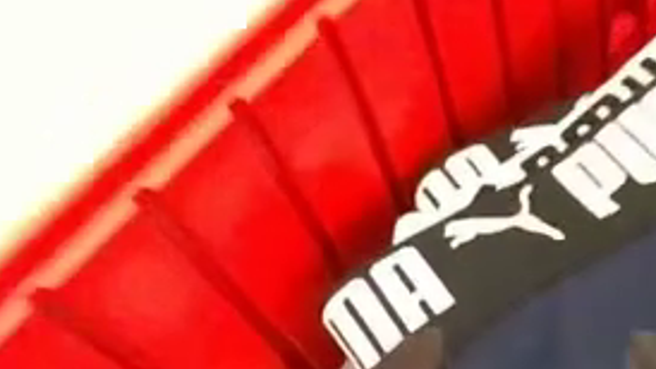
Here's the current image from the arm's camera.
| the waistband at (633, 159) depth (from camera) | 21.4 cm |
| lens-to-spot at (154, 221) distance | 17.7 cm |
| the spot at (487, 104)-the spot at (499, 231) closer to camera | The spot at (499, 231) |
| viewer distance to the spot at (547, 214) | 21.2 cm |
